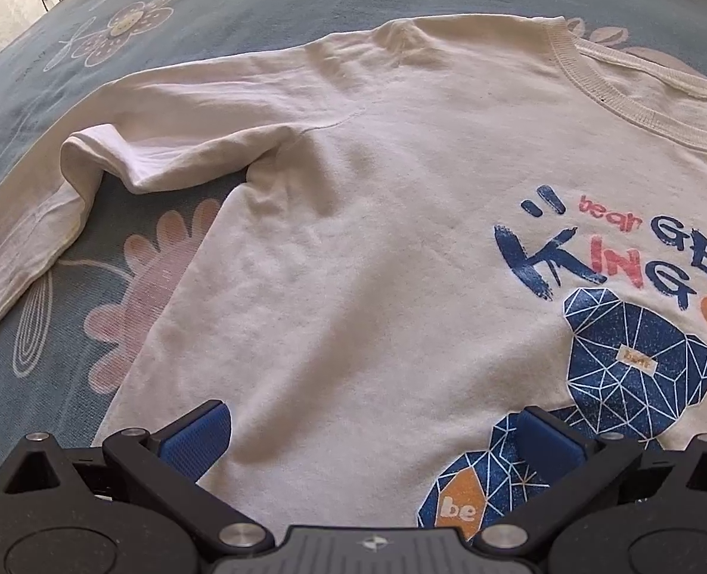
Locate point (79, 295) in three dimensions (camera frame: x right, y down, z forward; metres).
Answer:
(-0.159, 0.004, 0.223)

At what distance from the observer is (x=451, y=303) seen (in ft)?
0.568

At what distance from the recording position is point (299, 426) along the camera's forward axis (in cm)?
15.9

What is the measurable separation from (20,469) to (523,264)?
7.15 inches

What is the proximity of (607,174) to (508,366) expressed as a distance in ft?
0.371

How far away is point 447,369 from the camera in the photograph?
0.160m

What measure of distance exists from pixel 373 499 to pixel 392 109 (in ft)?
0.644

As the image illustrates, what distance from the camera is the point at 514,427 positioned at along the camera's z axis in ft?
0.471

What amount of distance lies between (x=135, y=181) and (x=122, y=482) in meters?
0.200

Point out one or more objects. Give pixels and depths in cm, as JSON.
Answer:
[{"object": "white long-sleeved shirt", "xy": [390, 227], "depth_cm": 19.3}]

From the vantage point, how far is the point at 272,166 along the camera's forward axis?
0.225 meters

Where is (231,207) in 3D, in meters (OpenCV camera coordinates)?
(-0.061, -0.040, 0.215)

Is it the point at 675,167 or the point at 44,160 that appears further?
the point at 44,160

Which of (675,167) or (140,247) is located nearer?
(675,167)

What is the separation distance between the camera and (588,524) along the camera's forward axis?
0.171ft

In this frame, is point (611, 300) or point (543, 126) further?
point (543, 126)

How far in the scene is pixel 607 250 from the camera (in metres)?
0.168

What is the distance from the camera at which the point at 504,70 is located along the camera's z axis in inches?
9.38
